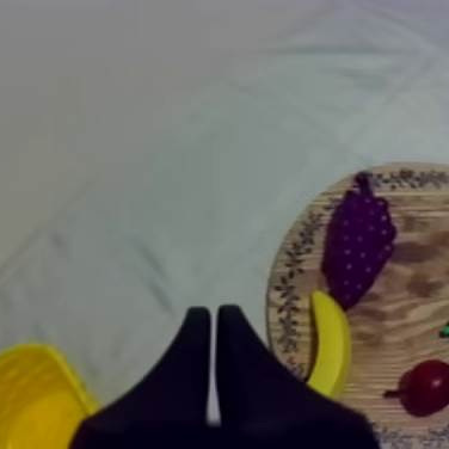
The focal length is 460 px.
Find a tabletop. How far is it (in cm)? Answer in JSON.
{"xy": [38, 143], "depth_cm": 52.7}
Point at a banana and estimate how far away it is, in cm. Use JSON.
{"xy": [327, 348], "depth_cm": 40.4}
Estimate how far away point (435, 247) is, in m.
0.460
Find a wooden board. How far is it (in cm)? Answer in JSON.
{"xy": [444, 257], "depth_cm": 45.1}
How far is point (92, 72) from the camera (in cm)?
51.5
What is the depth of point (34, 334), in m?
0.536
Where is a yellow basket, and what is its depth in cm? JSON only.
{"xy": [14, 399], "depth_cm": 46.8}
